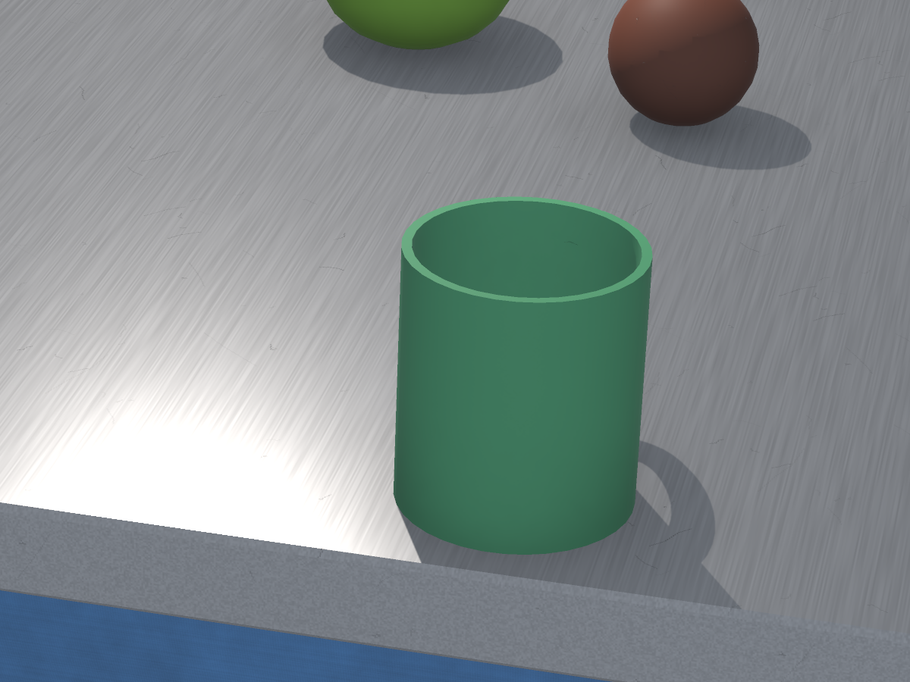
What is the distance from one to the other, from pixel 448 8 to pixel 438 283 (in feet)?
1.183

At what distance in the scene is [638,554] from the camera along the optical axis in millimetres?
907

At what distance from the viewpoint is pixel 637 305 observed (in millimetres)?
890

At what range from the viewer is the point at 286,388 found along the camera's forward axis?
3.253ft

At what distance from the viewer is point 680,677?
894 mm

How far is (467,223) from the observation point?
3.046ft

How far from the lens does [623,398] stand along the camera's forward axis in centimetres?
89.9

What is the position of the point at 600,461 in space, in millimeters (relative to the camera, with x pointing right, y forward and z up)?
(41, 900, -34)

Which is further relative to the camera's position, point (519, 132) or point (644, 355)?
point (519, 132)

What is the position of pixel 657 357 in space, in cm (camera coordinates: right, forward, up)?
(6.5, 102.1, -0.5)

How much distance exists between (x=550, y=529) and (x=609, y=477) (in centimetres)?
2.3

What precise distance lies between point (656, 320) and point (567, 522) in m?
0.157

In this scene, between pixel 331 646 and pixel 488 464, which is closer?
pixel 488 464

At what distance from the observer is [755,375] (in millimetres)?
1012

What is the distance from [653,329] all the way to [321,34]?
0.284 m

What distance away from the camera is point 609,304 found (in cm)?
87.8

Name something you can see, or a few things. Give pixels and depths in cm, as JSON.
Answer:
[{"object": "mug", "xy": [520, 373], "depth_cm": 87.9}]

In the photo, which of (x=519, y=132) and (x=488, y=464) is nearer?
(x=488, y=464)
